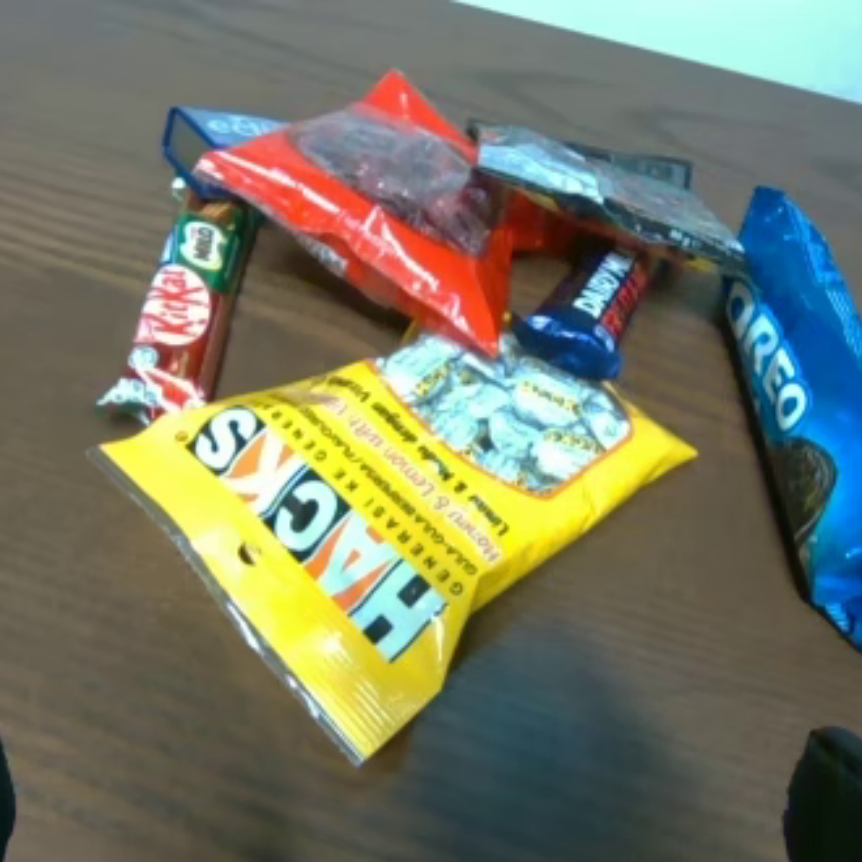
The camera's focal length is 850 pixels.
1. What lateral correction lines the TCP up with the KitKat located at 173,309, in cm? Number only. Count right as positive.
-7.3
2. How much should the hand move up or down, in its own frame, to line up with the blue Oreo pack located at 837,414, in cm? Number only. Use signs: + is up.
-3.2
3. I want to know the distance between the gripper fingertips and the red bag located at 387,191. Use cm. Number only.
23.2
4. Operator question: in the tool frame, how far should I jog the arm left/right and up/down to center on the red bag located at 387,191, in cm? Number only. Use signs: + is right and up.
[-0.2, 3.1]
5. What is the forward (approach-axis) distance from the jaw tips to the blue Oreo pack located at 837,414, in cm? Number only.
18.5
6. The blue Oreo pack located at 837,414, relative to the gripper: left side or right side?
right
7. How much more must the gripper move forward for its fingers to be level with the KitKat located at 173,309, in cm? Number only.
20.9
